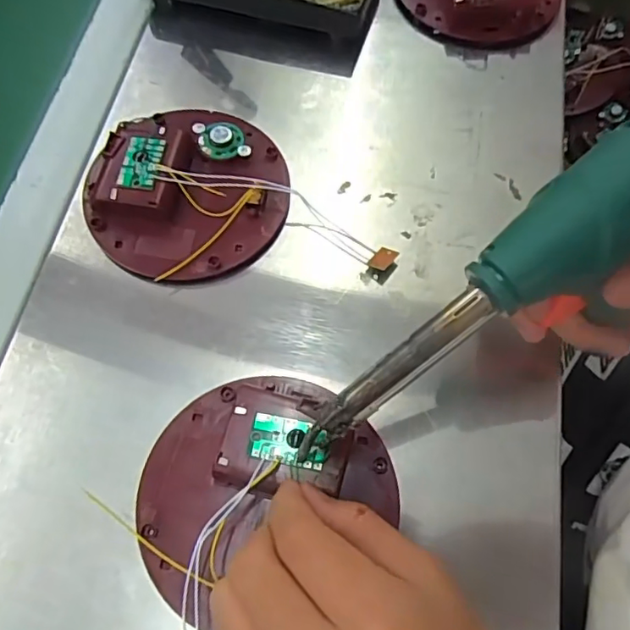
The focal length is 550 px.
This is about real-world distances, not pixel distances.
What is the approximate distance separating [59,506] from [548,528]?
485mm

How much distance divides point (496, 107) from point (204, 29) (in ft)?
0.72

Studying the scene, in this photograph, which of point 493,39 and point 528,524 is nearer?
point 493,39

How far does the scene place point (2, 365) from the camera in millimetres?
287

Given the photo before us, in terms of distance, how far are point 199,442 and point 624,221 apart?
8.17 inches

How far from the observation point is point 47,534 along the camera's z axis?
10.00 inches

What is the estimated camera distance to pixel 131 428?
27.6 centimetres

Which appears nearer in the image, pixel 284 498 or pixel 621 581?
pixel 284 498

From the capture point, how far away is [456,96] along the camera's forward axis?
0.39m

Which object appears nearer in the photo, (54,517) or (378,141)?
(54,517)

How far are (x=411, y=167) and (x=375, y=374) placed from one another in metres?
0.18

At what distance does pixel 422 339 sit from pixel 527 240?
5.5cm

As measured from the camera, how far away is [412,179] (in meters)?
0.35

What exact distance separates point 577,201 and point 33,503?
0.28m

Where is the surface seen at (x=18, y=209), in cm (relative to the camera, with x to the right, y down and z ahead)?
(-18.0, -6.3, 33.2)

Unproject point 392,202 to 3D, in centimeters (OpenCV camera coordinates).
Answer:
(4.7, -6.8, 34.3)

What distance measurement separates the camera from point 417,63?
1.306 feet

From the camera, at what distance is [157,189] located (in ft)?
1.03

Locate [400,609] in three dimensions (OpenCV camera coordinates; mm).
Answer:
(27, 94, 173)

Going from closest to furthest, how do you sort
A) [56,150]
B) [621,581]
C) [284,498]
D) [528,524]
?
1. [284,498]
2. [621,581]
3. [56,150]
4. [528,524]

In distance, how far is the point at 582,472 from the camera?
43.3 cm

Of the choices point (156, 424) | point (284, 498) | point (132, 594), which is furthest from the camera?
point (156, 424)

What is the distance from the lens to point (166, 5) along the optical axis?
41.2cm
